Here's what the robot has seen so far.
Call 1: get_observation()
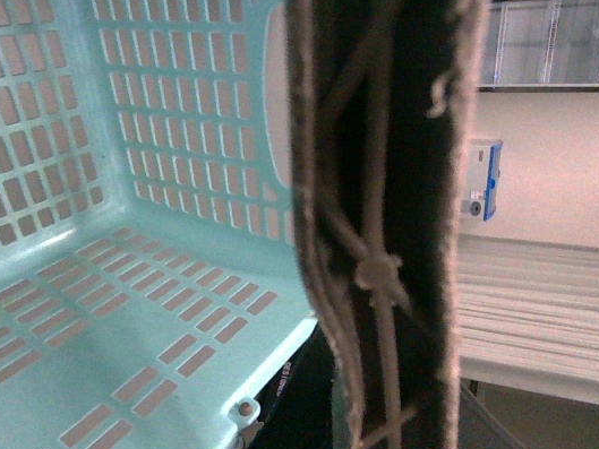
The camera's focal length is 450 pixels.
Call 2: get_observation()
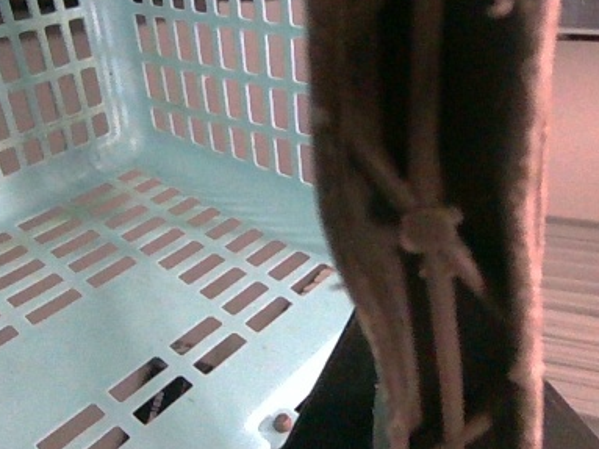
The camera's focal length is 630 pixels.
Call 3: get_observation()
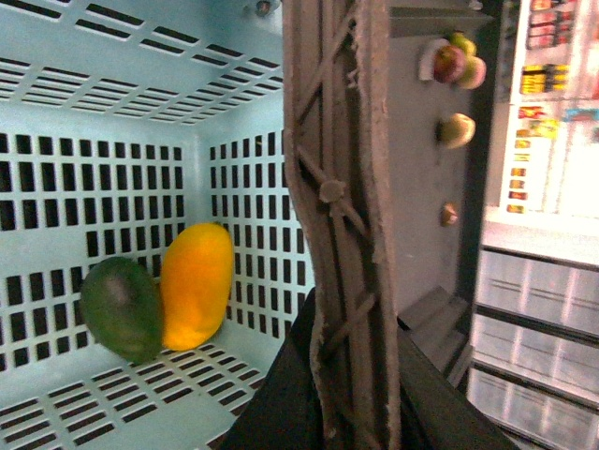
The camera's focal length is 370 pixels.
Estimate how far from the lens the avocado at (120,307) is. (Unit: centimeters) 28.7 centimetres.
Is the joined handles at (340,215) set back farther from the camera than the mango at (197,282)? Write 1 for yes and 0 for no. 0
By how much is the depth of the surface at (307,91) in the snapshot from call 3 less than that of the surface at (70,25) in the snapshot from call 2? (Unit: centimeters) 25.0 centimetres.
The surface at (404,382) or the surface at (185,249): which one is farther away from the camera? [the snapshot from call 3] The surface at (185,249).
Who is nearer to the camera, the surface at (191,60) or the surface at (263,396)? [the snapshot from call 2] The surface at (263,396).
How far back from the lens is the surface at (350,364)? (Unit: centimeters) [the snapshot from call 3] 6.9 centimetres.
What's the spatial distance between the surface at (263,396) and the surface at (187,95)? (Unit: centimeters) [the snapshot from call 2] 17.6 centimetres.
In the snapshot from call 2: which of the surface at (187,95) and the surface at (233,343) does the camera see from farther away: The surface at (187,95).
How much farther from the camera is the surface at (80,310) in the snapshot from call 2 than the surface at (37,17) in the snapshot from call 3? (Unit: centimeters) 12.3 centimetres.
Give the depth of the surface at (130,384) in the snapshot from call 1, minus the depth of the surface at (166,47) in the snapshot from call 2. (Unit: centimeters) -9.1 centimetres.
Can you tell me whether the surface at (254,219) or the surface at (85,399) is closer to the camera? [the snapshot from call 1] The surface at (85,399).
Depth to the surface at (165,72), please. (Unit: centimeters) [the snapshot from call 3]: 22.7 centimetres.
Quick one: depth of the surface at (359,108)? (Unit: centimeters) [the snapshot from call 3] 6.7 centimetres.
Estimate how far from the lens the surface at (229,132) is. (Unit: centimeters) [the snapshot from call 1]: 29.4 centimetres.
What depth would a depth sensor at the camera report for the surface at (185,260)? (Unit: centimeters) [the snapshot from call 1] 32.4 centimetres.
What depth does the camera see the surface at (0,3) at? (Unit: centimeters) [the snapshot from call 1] 26.8 centimetres.
